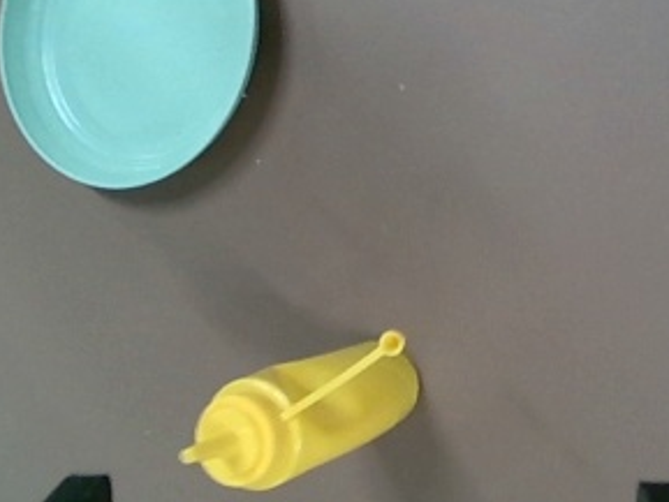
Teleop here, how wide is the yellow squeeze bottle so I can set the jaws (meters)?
0.05
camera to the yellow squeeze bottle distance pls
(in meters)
0.37
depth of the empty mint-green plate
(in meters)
0.57
